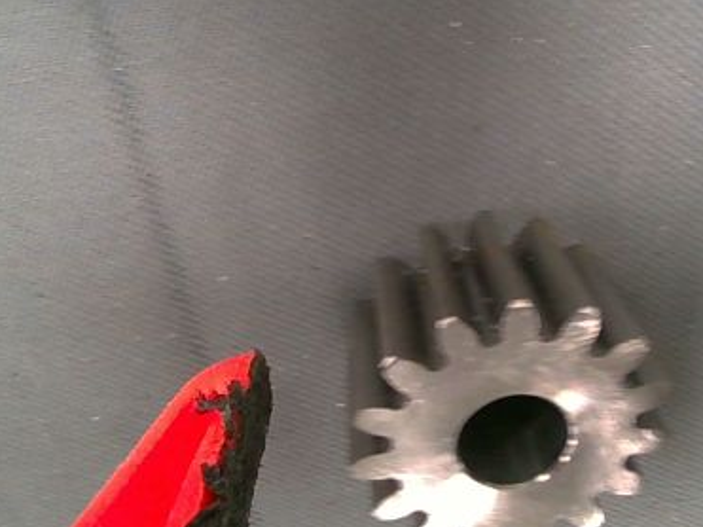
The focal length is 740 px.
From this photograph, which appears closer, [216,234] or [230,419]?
[230,419]

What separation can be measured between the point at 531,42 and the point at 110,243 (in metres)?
0.07

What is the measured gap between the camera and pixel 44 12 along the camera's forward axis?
0.303 ft

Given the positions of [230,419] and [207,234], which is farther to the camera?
[207,234]

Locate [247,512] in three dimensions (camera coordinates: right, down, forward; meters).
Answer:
(-0.011, 0.027, 0.084)

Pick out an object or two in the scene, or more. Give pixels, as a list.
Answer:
- smaller gear (503, 408)

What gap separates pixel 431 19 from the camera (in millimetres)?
94

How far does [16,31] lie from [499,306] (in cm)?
6.8

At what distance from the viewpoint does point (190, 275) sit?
11.1cm

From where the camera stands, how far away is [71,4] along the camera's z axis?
92 mm

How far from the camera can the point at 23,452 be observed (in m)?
0.13

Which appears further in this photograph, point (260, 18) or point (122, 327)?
point (122, 327)

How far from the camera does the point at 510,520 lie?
9.9cm

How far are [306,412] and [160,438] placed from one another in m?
0.05

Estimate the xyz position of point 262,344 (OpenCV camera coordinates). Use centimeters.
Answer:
(-1.3, 1.2, 11.8)

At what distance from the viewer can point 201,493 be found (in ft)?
0.24

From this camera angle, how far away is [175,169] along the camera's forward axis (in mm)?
103

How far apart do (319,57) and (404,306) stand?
0.04 m
